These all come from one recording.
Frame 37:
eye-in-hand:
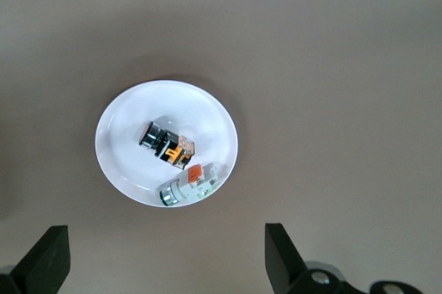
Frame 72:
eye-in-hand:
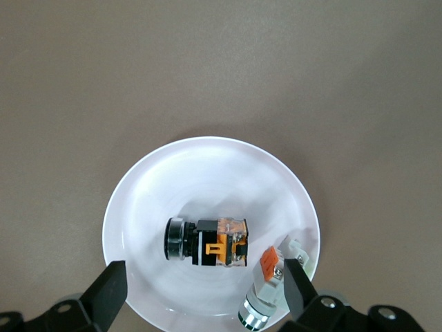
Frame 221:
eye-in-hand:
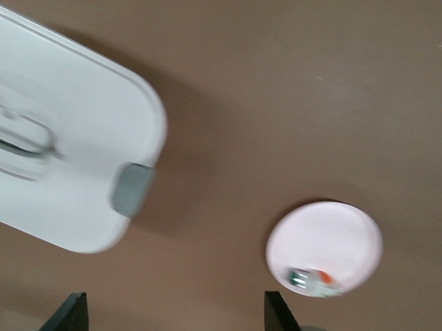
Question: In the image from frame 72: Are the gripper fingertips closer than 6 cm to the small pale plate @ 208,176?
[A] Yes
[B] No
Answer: [B]

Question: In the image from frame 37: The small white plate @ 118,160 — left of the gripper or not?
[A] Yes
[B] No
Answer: [A]

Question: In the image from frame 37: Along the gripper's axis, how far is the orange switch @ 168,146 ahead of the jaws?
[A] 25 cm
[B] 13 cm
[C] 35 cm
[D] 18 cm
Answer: [A]

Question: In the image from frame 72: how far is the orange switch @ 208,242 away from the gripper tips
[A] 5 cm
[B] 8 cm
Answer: [A]

